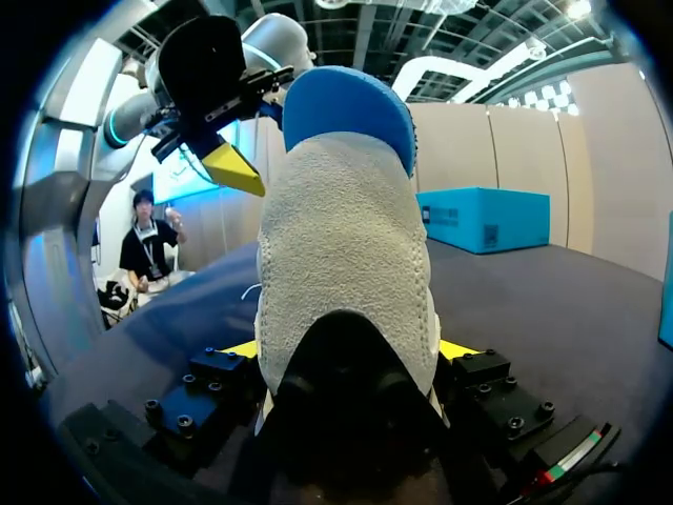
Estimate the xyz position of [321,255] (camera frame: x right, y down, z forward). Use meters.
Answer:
(-0.010, -0.001, 0.073)

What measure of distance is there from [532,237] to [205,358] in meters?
0.641

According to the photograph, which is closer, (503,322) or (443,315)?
(503,322)

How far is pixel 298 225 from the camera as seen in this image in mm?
76

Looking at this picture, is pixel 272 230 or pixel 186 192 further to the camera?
pixel 186 192

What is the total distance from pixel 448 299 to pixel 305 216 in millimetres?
217

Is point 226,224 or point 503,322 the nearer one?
point 503,322

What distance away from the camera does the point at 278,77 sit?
135 mm

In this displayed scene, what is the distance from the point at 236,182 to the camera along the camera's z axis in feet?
0.353

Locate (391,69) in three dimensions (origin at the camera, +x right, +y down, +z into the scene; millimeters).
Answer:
(766, -3564, 2996)

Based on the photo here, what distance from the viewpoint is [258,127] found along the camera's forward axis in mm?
1715

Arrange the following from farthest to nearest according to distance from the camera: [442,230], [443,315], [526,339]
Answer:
1. [442,230]
2. [443,315]
3. [526,339]

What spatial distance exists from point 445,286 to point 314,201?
0.250 m

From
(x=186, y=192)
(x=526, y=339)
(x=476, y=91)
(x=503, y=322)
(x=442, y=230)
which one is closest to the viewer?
(x=526, y=339)

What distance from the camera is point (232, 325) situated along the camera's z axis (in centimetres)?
20.8

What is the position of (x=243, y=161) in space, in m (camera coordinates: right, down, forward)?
(-0.060, -0.054, 0.104)

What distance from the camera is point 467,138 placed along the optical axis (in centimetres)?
161.3

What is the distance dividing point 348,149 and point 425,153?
202.4 cm

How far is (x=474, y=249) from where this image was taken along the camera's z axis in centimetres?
42.1

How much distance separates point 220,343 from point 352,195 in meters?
0.187

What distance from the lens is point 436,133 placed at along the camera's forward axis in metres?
1.677

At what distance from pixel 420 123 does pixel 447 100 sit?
303.1cm

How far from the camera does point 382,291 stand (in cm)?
7.0
